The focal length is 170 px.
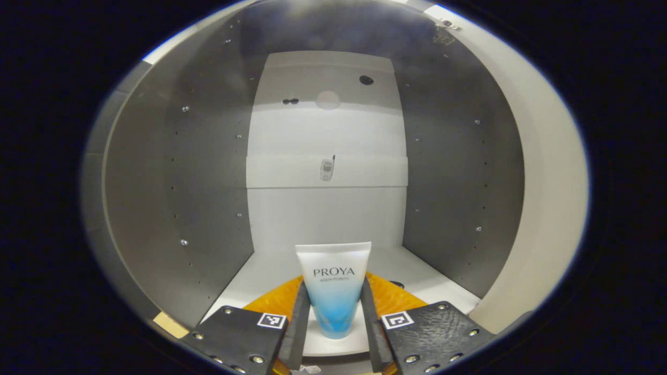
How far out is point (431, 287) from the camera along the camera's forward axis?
19.9 centimetres

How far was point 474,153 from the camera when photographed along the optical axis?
17.7 centimetres

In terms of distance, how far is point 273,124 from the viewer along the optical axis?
1.154ft

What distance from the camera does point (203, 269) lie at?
0.147 metres

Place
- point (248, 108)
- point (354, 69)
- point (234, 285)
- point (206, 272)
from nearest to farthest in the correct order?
point (206, 272)
point (234, 285)
point (248, 108)
point (354, 69)

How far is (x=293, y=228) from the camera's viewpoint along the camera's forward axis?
362 mm

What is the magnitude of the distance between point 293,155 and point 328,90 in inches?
8.35

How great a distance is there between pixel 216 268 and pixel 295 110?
395mm

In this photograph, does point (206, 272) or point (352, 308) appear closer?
point (352, 308)

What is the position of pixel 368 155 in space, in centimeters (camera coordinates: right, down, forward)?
(8.0, -8.3, 37.7)

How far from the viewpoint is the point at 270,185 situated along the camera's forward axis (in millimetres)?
353

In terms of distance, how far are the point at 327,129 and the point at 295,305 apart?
0.369m

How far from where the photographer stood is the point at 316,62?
36.2 centimetres

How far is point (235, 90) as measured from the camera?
22.9cm

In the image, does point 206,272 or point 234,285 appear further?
point 234,285

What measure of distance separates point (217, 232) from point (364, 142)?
0.357 metres

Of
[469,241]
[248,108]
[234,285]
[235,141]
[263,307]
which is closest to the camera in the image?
[263,307]

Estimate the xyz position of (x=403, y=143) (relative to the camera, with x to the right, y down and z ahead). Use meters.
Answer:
(0.174, -0.126, 0.388)

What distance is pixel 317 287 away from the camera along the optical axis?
101mm

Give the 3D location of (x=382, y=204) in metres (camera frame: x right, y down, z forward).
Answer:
(0.114, 0.044, 0.384)

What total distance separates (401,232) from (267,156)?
384 mm

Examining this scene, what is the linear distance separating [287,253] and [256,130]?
332 millimetres

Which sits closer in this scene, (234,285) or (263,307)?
(263,307)
